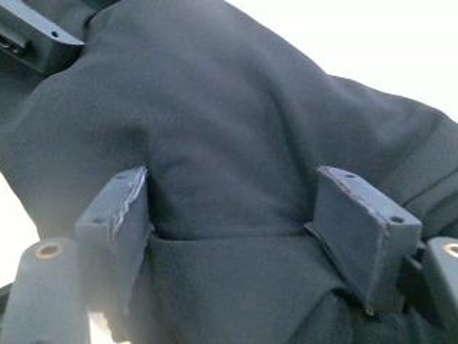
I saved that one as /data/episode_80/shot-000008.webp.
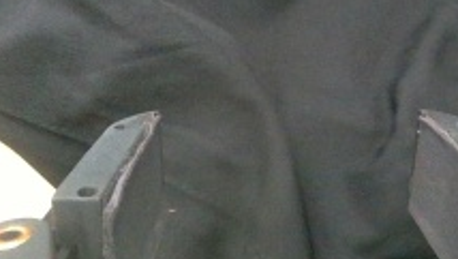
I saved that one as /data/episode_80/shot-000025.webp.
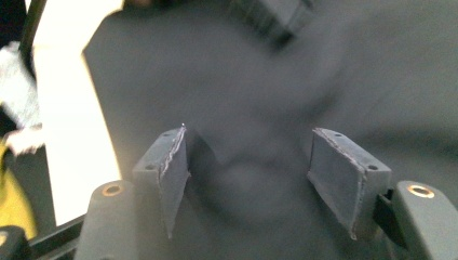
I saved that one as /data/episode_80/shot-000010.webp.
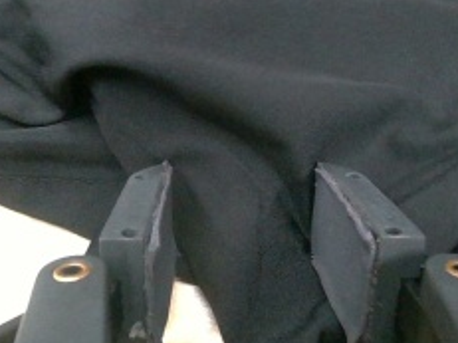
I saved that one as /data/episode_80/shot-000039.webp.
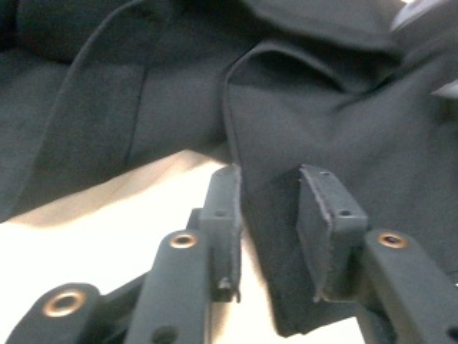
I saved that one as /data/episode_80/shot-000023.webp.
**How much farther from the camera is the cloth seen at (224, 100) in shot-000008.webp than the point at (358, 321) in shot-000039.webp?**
4.1 centimeters.

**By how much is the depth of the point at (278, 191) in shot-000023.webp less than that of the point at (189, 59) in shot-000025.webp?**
7.3 centimeters.

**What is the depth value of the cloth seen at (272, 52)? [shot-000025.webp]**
Around 20.4 centimeters.

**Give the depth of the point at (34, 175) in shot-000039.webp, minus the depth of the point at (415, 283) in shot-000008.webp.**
4.3 centimeters.

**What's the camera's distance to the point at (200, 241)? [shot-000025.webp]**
Around 15.1 centimeters.

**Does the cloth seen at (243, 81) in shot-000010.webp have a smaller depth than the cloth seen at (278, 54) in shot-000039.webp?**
Nope.

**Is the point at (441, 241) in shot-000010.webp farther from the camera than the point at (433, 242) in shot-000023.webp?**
Nope.

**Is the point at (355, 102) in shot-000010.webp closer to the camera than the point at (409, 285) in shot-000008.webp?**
Nope.

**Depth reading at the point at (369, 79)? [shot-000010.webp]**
Around 18.2 centimeters.

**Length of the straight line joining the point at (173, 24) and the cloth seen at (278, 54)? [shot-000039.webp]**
Around 3.0 centimeters.

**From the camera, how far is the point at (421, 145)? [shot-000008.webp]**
Around 12.0 centimeters.

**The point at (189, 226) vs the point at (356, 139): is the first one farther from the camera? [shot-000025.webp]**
Nope.

